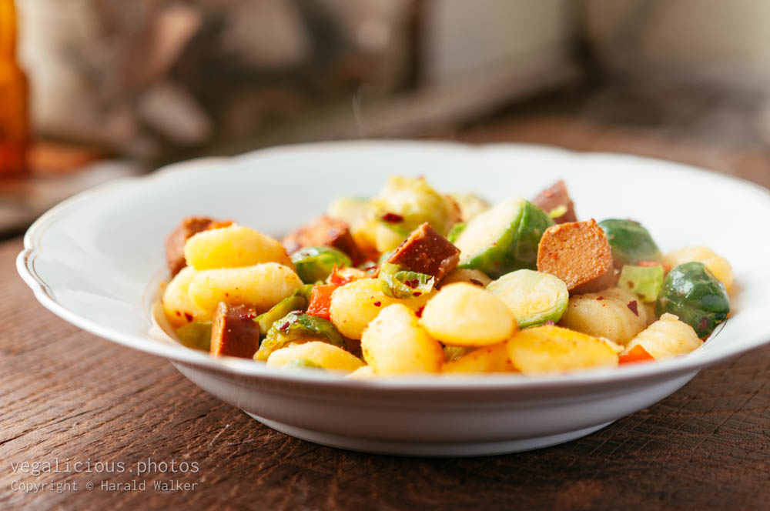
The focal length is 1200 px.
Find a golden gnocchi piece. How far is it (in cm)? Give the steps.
Position in the image: (557, 351)
Opposite edges: (507, 348), (617, 354)
Size in the image = sqrt((617 - 507)**2 + (354 - 348)**2) = 110 px
Real size ~ 2.9 cm
Distance from the camera = focal length * real size / size in the image = 1200 * 2.9 / 110 = 31.6 cm
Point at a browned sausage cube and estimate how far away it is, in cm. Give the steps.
Position in the image: (325, 238)
Opposite edges: (289, 233), (357, 245)
Size in the image = sqrt((357 - 289)**2 + (245 - 233)**2) = 69 px
Real size ~ 2.4 cm
Distance from the camera = focal length * real size / size in the image = 1200 * 2.4 / 69 = 41.7 cm
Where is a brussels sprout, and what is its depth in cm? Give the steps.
Position in the image: (503, 238)
Opposite edges: (457, 265), (547, 215)
Size in the image = sqrt((547 - 457)**2 + (265 - 215)**2) = 103 px
Real size ~ 3.2 cm
Distance from the camera = focal length * real size / size in the image = 1200 * 3.2 / 103 = 37.3 cm
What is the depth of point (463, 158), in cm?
52.0
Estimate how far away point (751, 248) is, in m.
0.406
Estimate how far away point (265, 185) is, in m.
0.498
